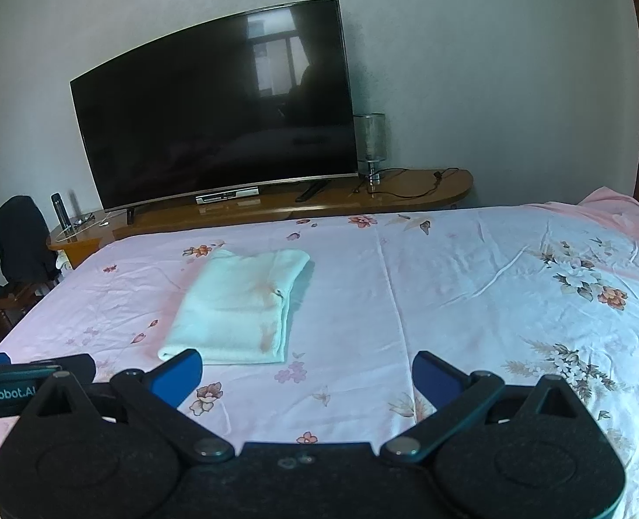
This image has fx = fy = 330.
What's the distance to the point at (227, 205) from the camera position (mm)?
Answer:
1277
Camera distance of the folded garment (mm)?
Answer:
484
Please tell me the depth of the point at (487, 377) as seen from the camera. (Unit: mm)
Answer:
84
